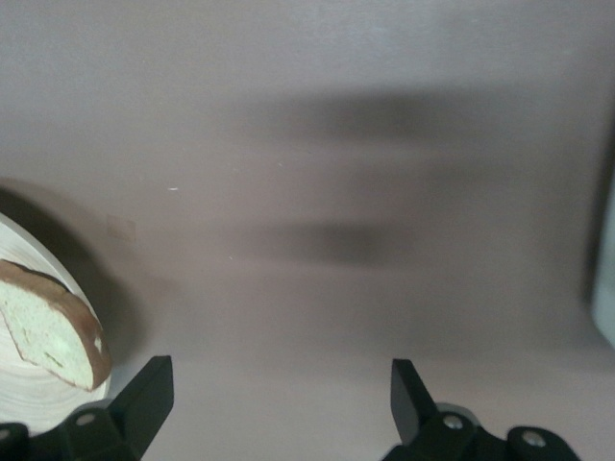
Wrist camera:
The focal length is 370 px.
Question: Which way should you move, and how far in each direction, so you point directly at the plate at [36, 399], in cm? Answer in JSON. Use signs: + is right and down.
Answer: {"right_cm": -30.6, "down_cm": 16.6}

Question: Tell me the gap between the fingertips and the bread. In cm, please. Answer in JSON.
Answer: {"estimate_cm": 28.2}

Question: Moving forward 60 cm along where it's aimed, does the hand stay short of the plate? Answer in JSON.
Answer: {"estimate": false}

